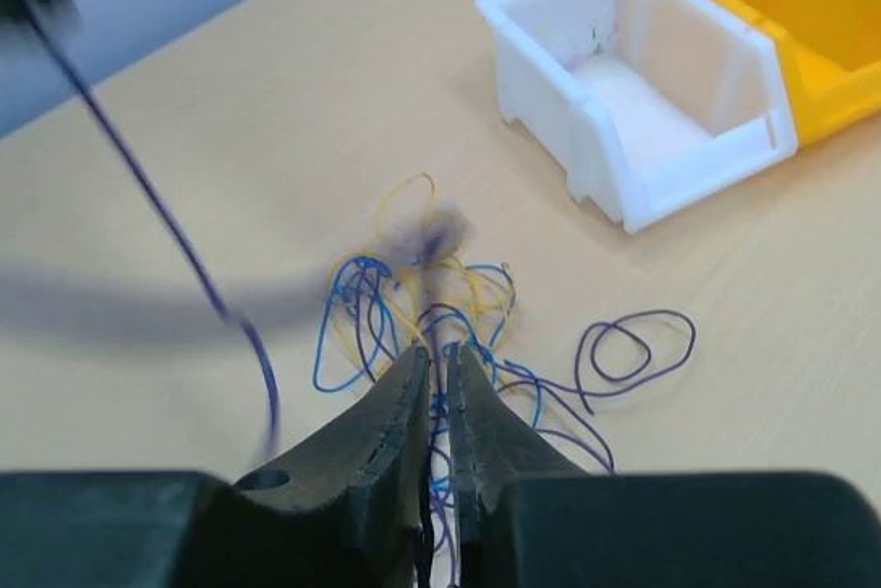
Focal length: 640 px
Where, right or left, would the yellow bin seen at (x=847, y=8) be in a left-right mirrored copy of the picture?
left
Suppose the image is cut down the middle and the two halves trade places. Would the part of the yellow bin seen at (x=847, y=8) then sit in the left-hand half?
yes
